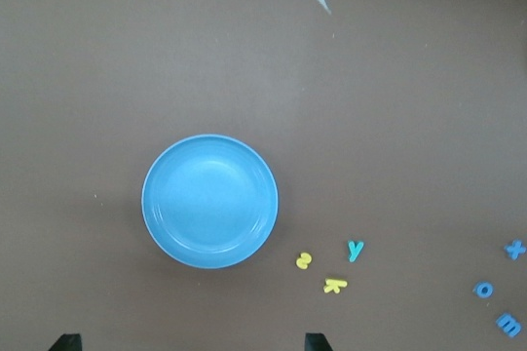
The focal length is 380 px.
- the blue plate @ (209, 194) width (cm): 19.5
